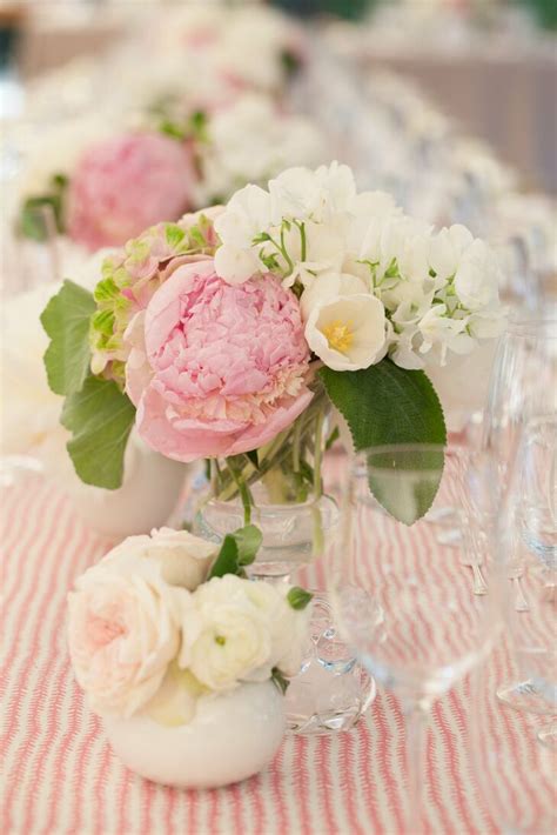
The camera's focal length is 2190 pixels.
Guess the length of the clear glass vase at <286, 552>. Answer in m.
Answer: It measures roughly 0.179m.
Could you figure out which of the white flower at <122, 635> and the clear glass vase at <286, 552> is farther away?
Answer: The clear glass vase, by depth.
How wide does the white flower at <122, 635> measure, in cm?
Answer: Roughly 8.2cm.
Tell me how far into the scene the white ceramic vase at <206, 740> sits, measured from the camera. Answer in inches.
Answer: 46.0in.
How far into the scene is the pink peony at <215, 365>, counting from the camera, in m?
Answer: Depth: 1.220m.
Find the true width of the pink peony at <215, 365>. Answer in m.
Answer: About 0.115m across.
